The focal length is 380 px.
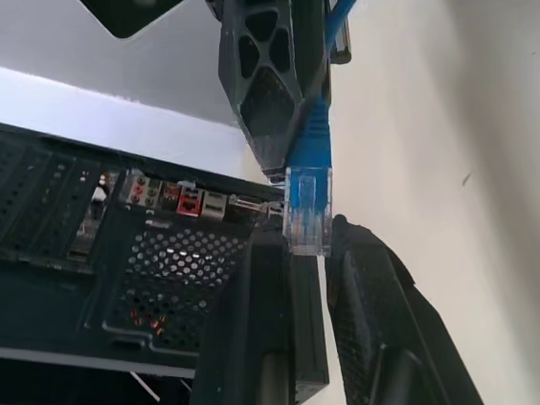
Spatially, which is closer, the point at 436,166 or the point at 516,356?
the point at 516,356

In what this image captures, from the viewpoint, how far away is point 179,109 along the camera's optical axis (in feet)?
2.931

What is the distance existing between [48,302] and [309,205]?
23.6 cm

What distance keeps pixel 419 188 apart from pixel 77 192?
0.267 m

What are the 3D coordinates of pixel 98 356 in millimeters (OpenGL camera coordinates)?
(-108, -97, -238)

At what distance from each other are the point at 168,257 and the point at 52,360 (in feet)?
0.333

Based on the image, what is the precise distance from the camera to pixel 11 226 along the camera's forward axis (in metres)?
0.282

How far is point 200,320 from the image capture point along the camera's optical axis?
0.274 m

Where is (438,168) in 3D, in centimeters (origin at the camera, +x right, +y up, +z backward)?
(9.4, 1.9, -20.6)

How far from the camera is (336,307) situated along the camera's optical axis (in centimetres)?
8.0

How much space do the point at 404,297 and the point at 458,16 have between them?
214mm

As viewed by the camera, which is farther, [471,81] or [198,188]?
[198,188]

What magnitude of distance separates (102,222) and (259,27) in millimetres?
262

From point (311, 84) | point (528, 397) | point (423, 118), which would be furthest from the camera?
point (423, 118)

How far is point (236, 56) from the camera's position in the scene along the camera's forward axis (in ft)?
0.274

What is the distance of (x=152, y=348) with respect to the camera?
0.824 ft

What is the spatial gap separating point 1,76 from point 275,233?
964mm

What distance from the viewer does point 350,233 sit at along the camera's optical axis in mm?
82

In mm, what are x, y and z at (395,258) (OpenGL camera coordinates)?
(25, -11, -75)

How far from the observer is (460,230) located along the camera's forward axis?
0.595ft

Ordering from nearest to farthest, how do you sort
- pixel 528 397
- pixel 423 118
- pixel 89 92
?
pixel 528 397
pixel 423 118
pixel 89 92

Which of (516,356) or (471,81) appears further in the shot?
(471,81)

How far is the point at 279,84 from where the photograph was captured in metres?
0.083
